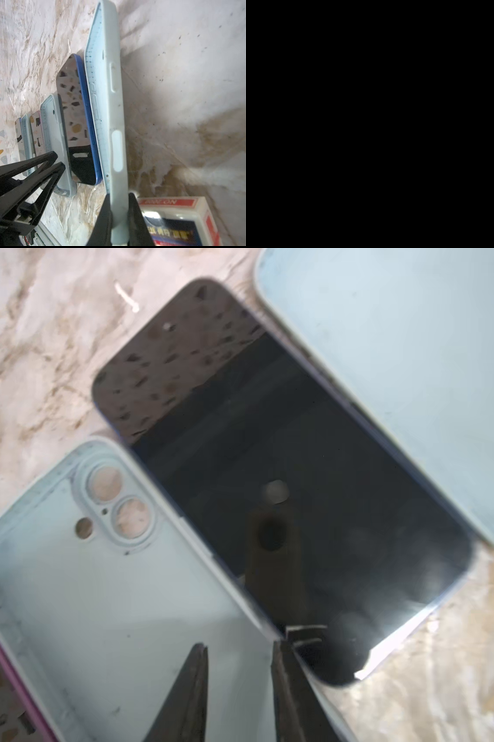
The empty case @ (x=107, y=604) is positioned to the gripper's left.
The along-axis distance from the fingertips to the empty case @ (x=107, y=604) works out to 2.3 centimeters.
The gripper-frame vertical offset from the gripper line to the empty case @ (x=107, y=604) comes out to 0.2 centimeters up.
